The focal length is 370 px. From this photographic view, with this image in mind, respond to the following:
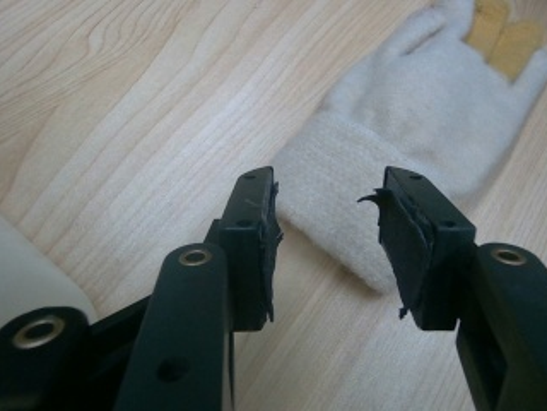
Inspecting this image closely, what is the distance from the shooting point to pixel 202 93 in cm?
19.1

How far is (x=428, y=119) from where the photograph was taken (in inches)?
6.88

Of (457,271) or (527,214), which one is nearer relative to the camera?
(457,271)

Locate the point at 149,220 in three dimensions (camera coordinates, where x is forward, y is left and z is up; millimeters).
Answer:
(162, 52, -6)

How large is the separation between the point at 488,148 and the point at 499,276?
14.5 centimetres

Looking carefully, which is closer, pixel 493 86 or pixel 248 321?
pixel 248 321

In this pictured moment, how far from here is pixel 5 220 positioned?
0.522ft

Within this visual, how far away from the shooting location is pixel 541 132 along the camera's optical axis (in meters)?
0.190

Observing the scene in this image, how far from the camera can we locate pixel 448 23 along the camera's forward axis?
8.71 inches

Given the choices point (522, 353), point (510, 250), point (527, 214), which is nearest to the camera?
point (522, 353)

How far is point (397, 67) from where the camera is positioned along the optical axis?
0.615 feet

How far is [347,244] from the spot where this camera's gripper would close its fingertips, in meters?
0.044

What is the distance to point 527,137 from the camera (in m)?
0.188

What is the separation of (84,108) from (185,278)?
14.8 centimetres

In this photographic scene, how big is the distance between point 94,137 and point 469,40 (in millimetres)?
215

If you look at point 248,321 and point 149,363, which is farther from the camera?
point 248,321

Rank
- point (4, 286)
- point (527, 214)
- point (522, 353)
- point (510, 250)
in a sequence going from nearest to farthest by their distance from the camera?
point (522, 353) < point (510, 250) < point (4, 286) < point (527, 214)

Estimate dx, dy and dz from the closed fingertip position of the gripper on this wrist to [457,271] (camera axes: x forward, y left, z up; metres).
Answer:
(-0.030, -0.026, -0.019)

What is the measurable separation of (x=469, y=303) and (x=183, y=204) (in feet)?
0.404

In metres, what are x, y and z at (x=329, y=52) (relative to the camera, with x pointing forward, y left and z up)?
(0.207, -0.032, 0.086)

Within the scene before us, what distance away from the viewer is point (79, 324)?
63 mm

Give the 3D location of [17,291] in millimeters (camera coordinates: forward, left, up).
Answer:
(143, 93, -32)

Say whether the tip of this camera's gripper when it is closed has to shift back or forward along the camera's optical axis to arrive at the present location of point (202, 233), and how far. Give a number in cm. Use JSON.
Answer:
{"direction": "forward", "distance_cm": 5.3}

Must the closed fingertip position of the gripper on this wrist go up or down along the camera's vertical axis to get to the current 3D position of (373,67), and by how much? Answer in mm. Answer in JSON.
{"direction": "up", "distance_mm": 68}

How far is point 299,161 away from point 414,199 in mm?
77

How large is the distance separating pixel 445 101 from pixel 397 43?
0.145ft

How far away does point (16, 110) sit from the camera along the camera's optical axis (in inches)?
7.20
